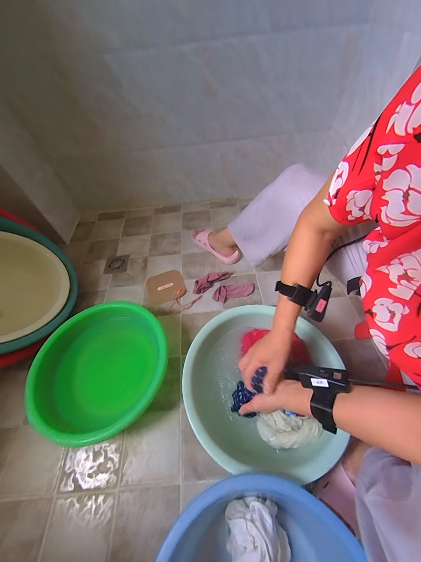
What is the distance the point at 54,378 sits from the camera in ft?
1.953

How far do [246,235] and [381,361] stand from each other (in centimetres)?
56.2

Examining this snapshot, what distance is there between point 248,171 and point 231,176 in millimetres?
85

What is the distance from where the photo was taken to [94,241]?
1.031 m

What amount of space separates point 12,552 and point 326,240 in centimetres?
92.7

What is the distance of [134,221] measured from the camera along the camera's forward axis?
1116mm

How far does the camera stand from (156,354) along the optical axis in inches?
27.32

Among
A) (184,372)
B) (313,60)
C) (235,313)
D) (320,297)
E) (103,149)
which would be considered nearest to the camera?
(320,297)

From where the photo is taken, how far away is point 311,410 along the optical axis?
358 mm

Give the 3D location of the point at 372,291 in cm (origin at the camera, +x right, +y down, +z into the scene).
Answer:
(22.5, 1.4, 29.9)

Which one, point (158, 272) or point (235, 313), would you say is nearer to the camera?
point (235, 313)

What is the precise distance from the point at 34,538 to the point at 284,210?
0.945 metres

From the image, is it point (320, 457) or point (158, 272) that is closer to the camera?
point (320, 457)

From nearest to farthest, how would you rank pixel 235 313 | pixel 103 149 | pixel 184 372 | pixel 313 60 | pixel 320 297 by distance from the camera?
pixel 320 297, pixel 184 372, pixel 235 313, pixel 313 60, pixel 103 149

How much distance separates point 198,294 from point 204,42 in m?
0.822

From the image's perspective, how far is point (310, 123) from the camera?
88.7 cm

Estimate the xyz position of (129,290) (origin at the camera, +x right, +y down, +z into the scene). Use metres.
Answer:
(-0.323, 0.036, 0.863)

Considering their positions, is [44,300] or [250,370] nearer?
[250,370]

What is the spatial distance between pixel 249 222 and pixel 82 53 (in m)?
0.759

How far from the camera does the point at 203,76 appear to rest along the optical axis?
30.24 inches

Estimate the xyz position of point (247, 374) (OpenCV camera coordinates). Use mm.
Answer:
(74, 184, 427)

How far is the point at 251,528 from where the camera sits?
41.7cm

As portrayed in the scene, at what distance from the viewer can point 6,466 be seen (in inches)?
22.19
